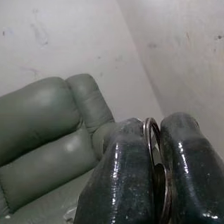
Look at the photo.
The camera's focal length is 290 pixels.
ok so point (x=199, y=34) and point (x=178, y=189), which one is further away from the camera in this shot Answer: Point (x=199, y=34).
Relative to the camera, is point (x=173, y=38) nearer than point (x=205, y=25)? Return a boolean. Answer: False
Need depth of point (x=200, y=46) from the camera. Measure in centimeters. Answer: Approx. 108 cm.
